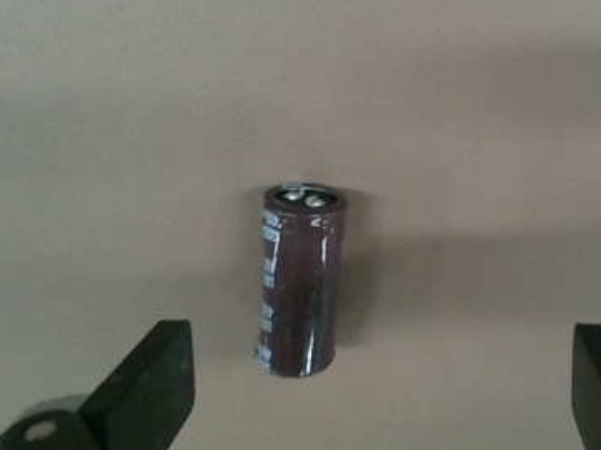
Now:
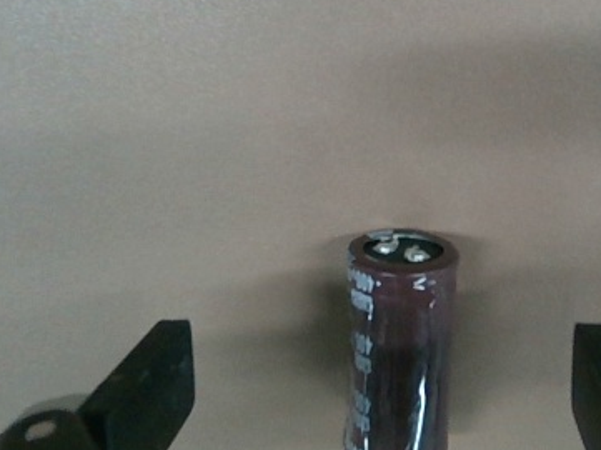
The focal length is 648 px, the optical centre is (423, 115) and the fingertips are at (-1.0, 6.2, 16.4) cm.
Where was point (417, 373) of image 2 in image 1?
[312, 290]
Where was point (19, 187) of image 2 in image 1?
[8, 133]
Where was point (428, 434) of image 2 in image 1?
[320, 338]
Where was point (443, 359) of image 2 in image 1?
[333, 280]
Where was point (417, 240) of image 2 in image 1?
[318, 192]
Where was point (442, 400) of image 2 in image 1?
[331, 312]
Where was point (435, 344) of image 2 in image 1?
[326, 268]
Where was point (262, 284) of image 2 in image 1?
[197, 218]
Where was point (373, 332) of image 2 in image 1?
[278, 257]
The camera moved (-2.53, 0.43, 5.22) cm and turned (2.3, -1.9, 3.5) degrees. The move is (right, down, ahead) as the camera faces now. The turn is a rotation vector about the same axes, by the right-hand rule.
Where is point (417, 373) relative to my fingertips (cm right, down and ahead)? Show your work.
Match in image 1: (312, 290)
Lens distortion: small
Corrected for the turn = (312, 290) rotated by (-2.3, 1.9, -3.5) degrees = (345, 323)
Disparity in x = 345 - 417 = -72 px
Pixels from centre = 345 - 423 = -78 px
Depth = (focal length · move right - pixels from centre · move ahead) / disparity = (648 · (-2.53) - (-78) · 5.22) / (-72) = (-1639.44 - (-407.16)) / (-72) = -1232.28 / (-72) = 17.1 cm
Right of the camera = (x - centre x) · depth / focal length = (417 - 423) · 17.1 / 648 = -0.2 cm
Down from the camera = (y - centre y) · depth / focal length = (373 - 115) · 17.1 / 648 = 6.8 cm
From the fingertips = (right, down, depth) - fingertips = (-0.2, 6.8, 17.1) - (-1.0, 6.2, 16.4) = (0.8, 0.6, 0.7) cm
Would the fingertips close on that exact spot? maybe
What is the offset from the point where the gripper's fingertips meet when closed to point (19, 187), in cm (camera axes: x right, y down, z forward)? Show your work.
Match in image 1: (8, 133)
Lens distortion: small
Corrected for the turn = (8, 133) rotated by (-2.3, 1.9, -3.5) degrees = (39, 183)
Disparity in x = 39 - 19 = 20 px
Pixels from centre = 39 - 423 = -384 px
Depth = (focal length · move right - pixels from centre · move ahead) / disparity = (648 · (-2.53) - (-384) · 5.22) / 20 = (-1639.44 - (-2004.48)) / 20 = 365.04 / 20 = 18.3 cm
Right of the camera ≈ -11.6 cm
Down from the camera ≈ 2.0 cm
From the fingertips = (right, down, depth) - fingertips = (-11.6, 2.0, 18.3) - (-1.0, 6.2, 16.4) = (-10.6, -4.2, 1.9) cm
Would the fingertips close on that exact spot? no
